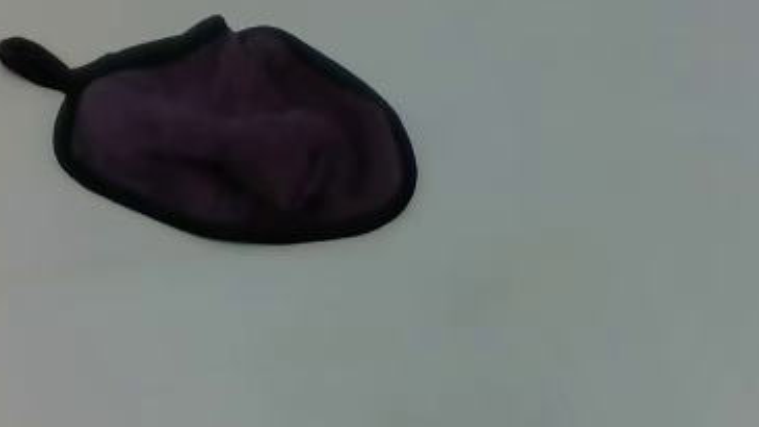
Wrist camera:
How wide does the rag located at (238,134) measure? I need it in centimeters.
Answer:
Roughly 15.7 cm.
